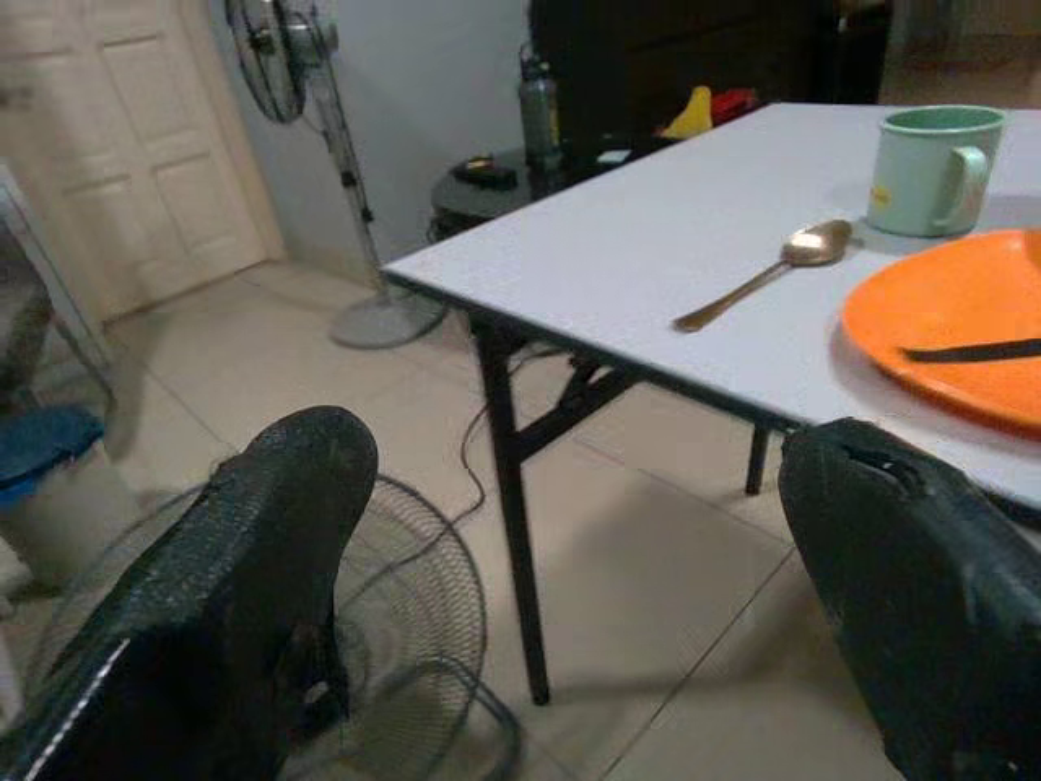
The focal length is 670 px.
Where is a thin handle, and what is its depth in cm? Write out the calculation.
Pixel: (973, 158)
Endpoints: (954, 224), (974, 147)
Size in the image = sqrt((974 - 954)^2 + (224 - 147)^2) = 80 px
True size: about 5.3 cm
Depth = focal length * true size / size in the image = 670 * 5.3 / 80 = 44.4 cm
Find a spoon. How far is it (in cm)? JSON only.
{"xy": [818, 244], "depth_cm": 46.7}
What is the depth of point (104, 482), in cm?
117.3
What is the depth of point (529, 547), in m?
0.746
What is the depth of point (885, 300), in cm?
39.5
